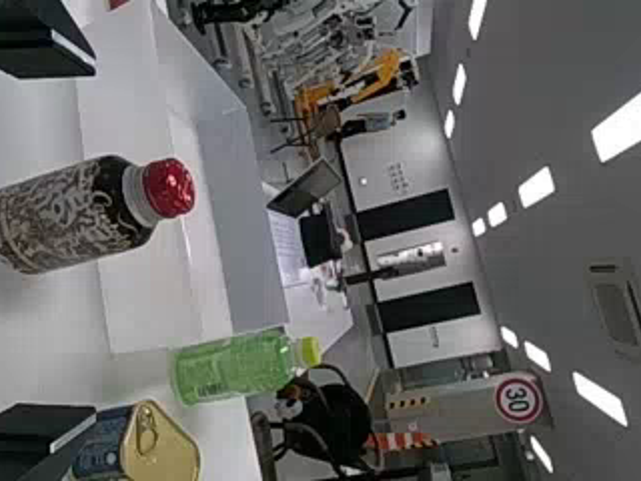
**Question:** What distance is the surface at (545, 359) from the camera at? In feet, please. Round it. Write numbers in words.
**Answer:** twenty feet

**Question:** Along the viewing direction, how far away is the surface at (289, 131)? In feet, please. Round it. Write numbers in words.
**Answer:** eighteen feet

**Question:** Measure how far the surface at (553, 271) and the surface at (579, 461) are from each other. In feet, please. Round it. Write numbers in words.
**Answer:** nine feet

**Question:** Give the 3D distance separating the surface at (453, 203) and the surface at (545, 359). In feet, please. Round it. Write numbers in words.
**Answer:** ten feet

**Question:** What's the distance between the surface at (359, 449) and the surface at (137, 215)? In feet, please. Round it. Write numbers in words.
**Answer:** five feet

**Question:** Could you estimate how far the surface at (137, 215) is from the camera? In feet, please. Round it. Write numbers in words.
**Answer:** one foot

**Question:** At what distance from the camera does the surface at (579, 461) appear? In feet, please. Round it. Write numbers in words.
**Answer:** nineteen feet

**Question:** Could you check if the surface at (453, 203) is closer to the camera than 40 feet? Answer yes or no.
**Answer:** yes

